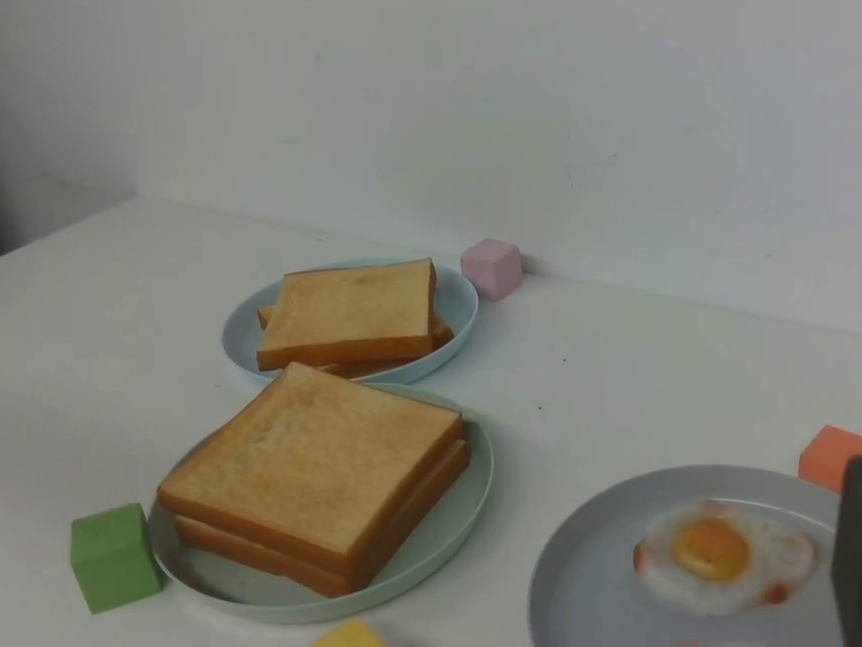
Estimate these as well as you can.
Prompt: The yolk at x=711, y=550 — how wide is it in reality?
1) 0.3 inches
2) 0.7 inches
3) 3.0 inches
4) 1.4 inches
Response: 4) 1.4 inches

